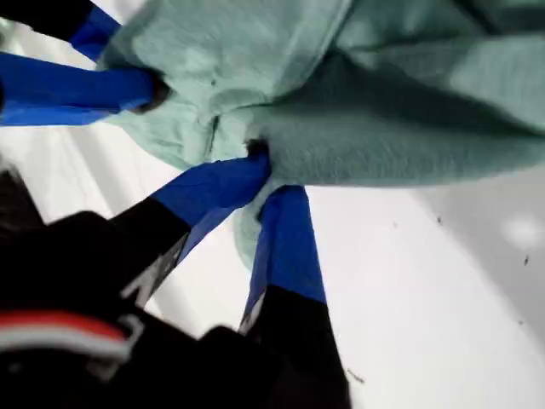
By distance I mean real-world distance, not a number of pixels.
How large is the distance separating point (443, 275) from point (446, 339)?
3.9cm

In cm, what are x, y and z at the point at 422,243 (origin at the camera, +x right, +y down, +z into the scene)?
(8.5, 2.2, 23.4)

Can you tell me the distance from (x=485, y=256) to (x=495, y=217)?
2.2 cm

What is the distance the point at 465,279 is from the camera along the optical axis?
22.2cm

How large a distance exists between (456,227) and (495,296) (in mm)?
40

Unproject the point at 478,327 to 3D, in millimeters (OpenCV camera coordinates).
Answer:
(110, 65, 224)

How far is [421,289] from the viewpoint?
9.51 inches

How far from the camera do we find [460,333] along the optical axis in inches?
9.12

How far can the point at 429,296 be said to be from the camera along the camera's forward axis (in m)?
0.24

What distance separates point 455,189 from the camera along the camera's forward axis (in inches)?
8.42

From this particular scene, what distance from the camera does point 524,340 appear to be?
0.21 metres

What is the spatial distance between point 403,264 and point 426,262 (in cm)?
1.5

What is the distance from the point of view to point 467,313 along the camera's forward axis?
0.740 ft

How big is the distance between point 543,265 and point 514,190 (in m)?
0.04

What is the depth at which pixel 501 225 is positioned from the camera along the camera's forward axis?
202 mm

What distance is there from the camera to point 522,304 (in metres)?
0.20

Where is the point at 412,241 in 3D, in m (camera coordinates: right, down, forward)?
(0.081, 0.021, 0.238)

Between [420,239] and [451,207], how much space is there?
1.05 inches
